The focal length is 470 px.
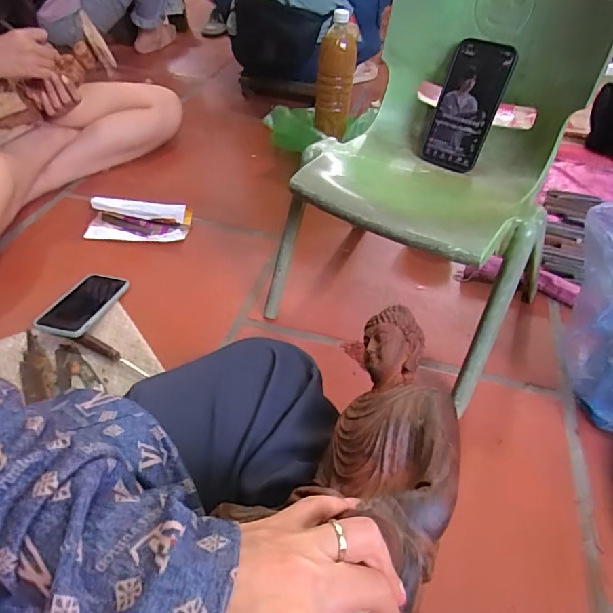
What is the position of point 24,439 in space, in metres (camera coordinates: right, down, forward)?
(-0.135, 0.063, 0.225)

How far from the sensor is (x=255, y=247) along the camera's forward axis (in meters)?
0.899

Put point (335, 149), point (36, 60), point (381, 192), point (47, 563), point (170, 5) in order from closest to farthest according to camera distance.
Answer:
point (47, 563) < point (381, 192) < point (335, 149) < point (36, 60) < point (170, 5)

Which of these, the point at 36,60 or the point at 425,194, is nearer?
the point at 425,194

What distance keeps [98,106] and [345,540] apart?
1.151 metres

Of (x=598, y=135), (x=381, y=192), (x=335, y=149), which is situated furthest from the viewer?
(x=598, y=135)

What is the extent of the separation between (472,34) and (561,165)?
61.0cm

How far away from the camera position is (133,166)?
1087 mm

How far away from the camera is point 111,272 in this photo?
0.844 metres

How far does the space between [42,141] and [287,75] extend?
2.187ft

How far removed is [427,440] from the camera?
34.4 cm

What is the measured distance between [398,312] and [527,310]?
1.561 feet

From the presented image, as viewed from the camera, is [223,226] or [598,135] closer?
[223,226]

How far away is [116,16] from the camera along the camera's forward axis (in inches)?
57.18

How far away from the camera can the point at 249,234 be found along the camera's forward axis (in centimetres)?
93.0

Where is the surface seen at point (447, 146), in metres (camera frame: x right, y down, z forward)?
(0.196, -0.223, 0.655)

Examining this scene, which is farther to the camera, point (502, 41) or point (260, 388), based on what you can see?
point (502, 41)

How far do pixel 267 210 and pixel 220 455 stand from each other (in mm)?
719

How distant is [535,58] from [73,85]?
82.0 centimetres

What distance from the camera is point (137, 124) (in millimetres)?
1102

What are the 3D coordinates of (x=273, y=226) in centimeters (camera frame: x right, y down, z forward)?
(-7.0, -16.9, 100.1)

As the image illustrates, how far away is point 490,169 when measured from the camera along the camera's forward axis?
65.9cm

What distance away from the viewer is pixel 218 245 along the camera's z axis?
904 mm
